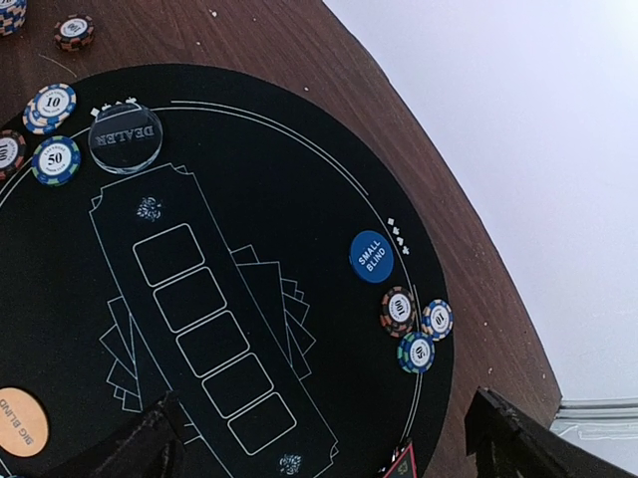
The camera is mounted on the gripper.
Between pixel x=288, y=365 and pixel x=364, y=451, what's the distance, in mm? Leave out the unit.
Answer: 107
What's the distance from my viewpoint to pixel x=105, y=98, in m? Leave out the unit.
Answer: 0.224
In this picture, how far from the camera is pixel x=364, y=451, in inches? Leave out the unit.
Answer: 9.9
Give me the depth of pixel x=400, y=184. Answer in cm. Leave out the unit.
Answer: 35.8
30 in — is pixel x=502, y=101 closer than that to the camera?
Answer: yes
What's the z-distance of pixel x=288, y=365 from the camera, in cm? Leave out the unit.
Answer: 24.4
